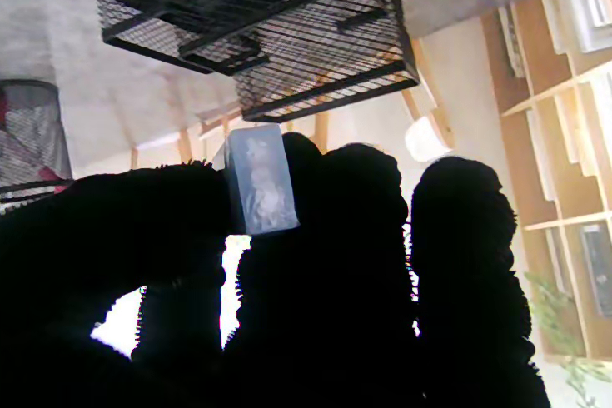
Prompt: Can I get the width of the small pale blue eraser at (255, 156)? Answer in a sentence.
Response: The estimated width of the small pale blue eraser at (255, 156) is 1.2 centimeters.

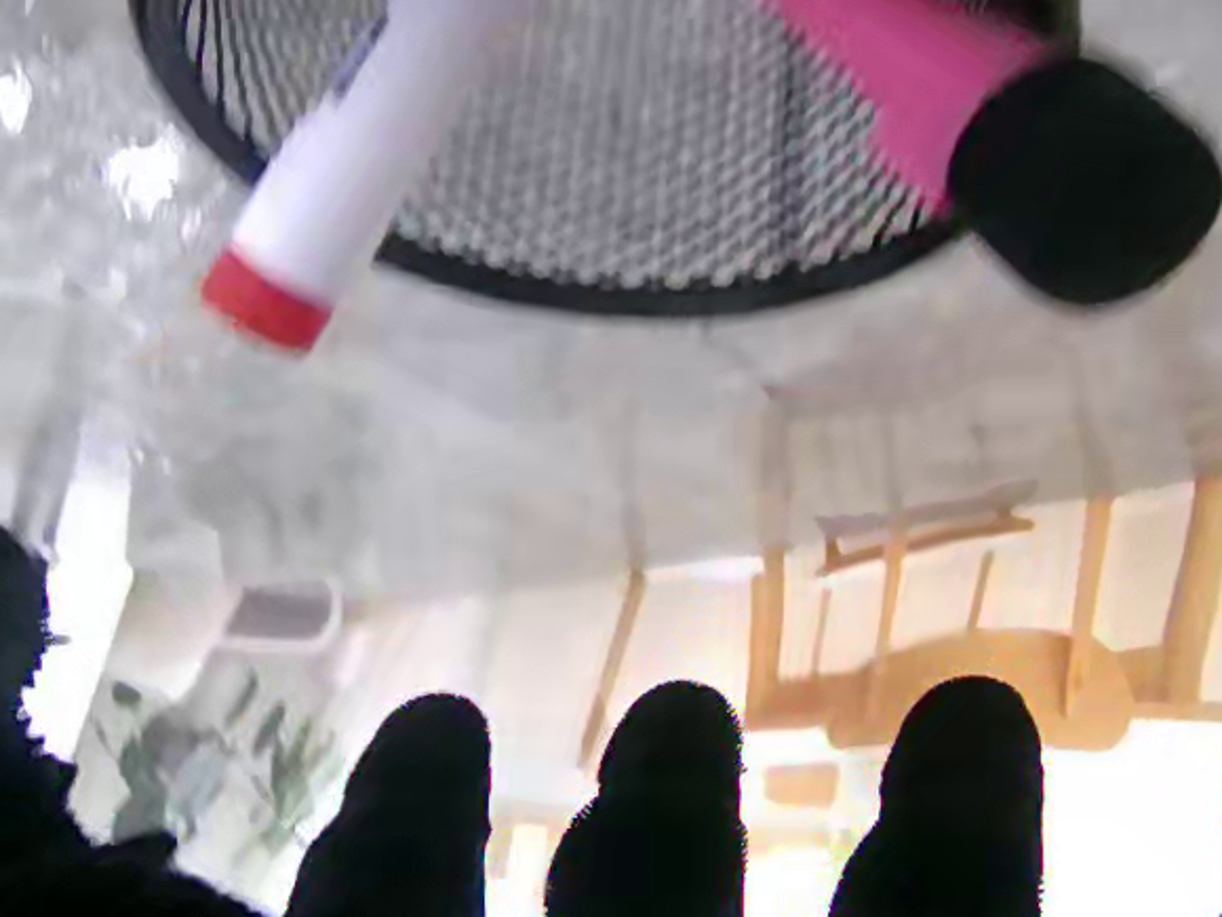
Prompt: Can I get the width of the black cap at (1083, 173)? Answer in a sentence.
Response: The estimated width of the black cap at (1083, 173) is 1.8 centimeters.

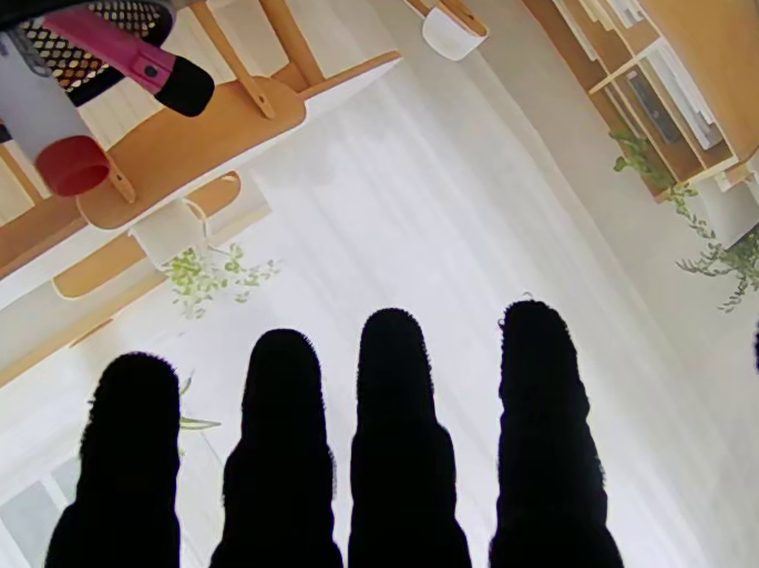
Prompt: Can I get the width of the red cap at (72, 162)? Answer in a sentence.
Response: The estimated width of the red cap at (72, 162) is 1.3 centimeters.

